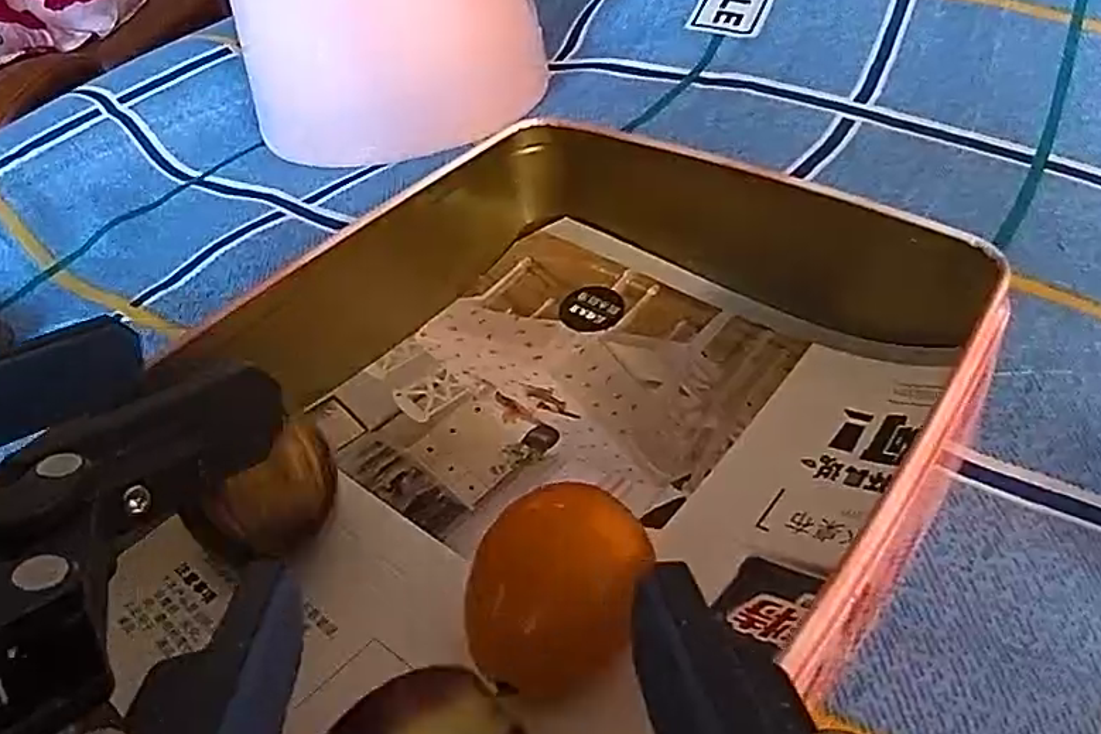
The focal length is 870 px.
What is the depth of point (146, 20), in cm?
228.2
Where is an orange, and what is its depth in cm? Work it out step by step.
Position in the image: (564, 556)
Endpoints: (521, 691), (587, 484)
Span in the image = √((587 − 521)² + (691 − 484)²) = 217 px
Real span ≈ 4.0 cm
Distance from the camera = focal length × real span ÷ span in the image = 870 × 4.0 ÷ 217 = 16.0 cm
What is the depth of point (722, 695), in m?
0.09
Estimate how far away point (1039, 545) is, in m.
0.16
